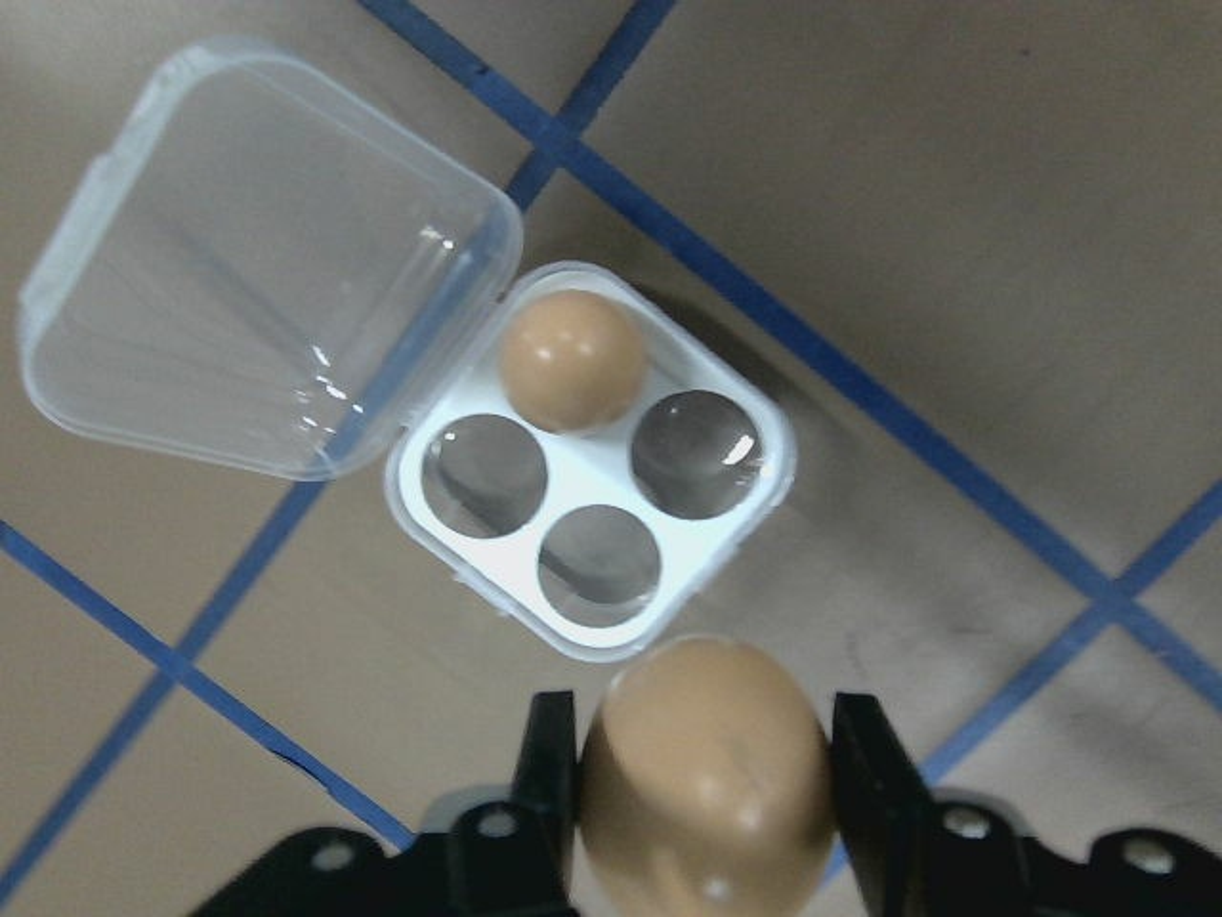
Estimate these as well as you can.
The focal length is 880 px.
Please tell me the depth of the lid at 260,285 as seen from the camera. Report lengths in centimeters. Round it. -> 30
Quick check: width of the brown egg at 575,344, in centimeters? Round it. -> 4
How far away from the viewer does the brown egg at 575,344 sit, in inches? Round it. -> 9
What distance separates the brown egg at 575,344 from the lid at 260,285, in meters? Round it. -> 0.13
